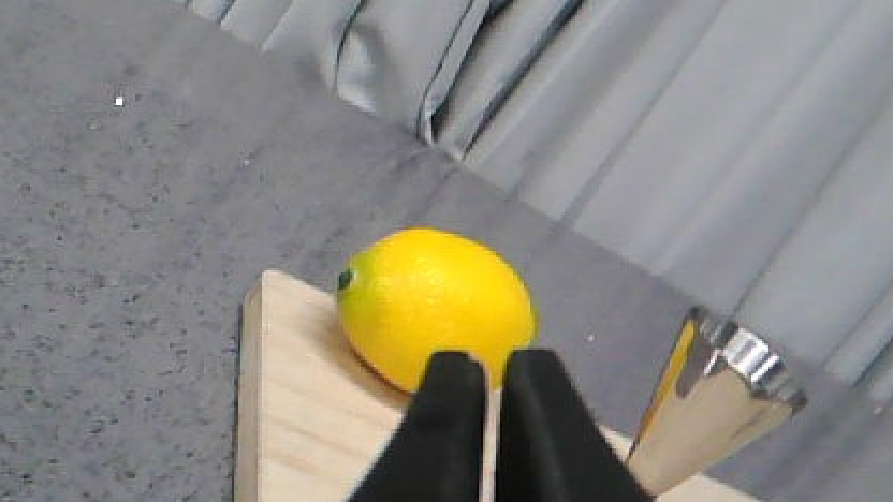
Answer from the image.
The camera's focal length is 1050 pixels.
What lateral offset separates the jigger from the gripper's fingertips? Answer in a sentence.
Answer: The horizontal offset in the image from the tool tip to the jigger is 2.9 inches right.
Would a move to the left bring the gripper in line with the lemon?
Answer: Yes.
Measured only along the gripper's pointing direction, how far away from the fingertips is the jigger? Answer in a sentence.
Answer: The axial distance from the jaws to the jigger is 7.2 inches.
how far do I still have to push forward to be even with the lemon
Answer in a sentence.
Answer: Along the tool axis, the lemon sits beyond the tool tip by 10.0 inches.
